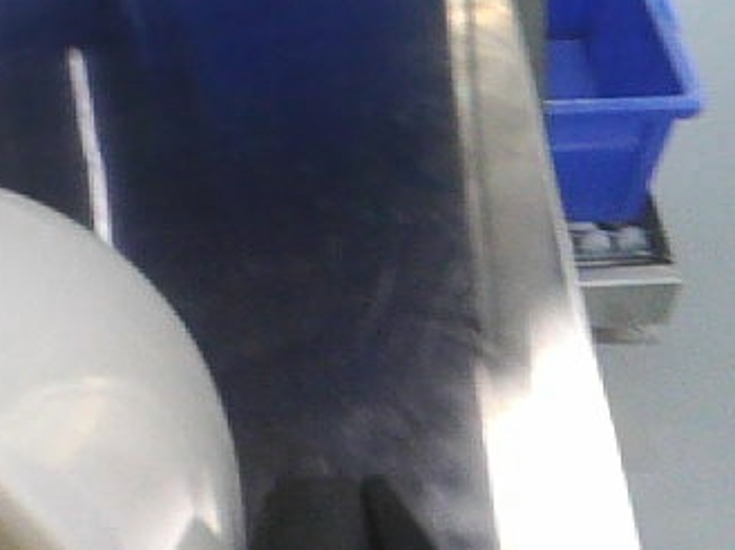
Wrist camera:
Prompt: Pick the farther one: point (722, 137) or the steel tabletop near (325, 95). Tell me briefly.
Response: Probably point (722, 137).

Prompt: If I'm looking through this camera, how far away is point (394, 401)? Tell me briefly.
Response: Estimated at 14.1 in.

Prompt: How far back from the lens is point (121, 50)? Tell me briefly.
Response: About 21.1 in from the camera.

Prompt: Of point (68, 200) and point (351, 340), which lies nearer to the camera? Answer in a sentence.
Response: Point (351, 340) is nearer.

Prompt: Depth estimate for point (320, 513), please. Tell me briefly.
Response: Around 4.1 in.

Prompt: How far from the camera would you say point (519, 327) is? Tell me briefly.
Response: Roughly 14.5 in from the viewpoint.

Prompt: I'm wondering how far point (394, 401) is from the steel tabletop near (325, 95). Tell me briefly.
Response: roughly 7.2 in

